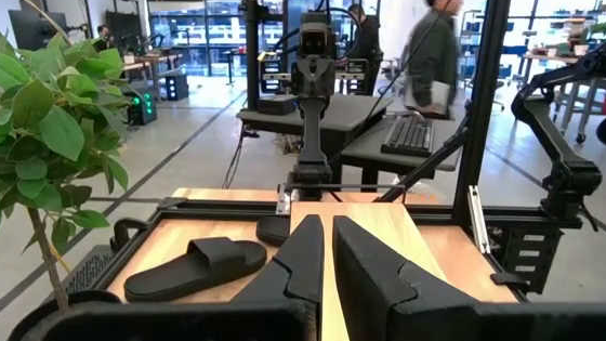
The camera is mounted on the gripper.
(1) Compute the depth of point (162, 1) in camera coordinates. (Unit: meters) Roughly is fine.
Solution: 5.01
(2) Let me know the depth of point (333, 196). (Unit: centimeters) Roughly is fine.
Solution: 88
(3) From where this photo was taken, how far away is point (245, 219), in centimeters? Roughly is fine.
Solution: 85
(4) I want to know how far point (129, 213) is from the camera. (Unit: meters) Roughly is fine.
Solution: 2.56
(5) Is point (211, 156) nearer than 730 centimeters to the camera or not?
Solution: Yes
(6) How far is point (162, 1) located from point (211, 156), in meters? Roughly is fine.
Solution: 2.87
